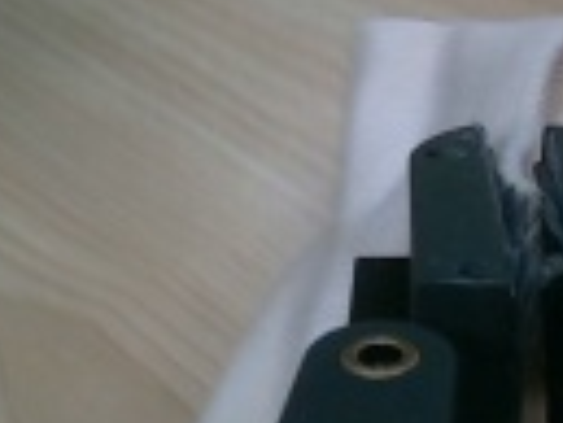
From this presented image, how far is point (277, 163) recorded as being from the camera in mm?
193

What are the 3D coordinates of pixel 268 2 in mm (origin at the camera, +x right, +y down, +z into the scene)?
(-2, -49, 221)

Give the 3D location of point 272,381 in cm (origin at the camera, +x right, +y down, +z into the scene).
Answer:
(-0.1, 2.8, 16.0)

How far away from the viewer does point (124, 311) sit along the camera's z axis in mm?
185

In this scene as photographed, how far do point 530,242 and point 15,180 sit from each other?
0.145m

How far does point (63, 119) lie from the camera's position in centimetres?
21.9

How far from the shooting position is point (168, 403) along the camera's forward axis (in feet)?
0.562

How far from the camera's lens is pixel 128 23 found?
23.1 centimetres

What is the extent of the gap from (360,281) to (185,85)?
0.426ft

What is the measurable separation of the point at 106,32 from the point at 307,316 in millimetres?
101

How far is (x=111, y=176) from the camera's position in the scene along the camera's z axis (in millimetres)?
205

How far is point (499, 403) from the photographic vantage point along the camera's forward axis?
0.079 metres

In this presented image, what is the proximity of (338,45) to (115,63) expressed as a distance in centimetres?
5.3

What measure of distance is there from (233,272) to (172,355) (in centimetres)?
1.9

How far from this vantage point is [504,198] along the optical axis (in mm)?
96

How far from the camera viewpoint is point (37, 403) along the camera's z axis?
0.180m

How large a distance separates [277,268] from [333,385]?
109 millimetres

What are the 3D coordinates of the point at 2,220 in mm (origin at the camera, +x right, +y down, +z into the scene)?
(-56, 1, 208)
